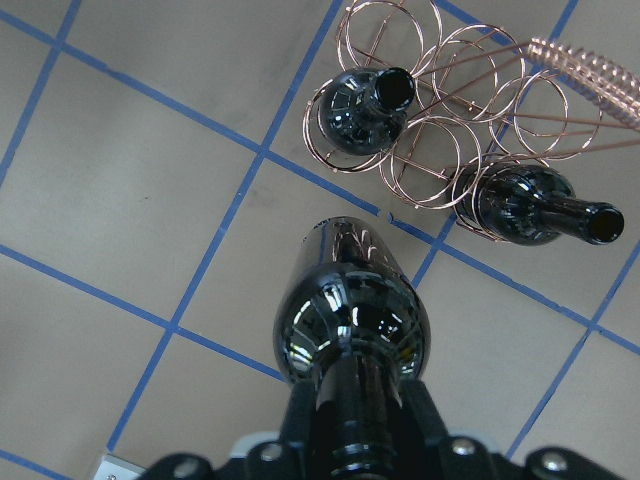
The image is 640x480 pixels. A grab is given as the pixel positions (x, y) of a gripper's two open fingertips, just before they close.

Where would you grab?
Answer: [[564, 252], [603, 193]]

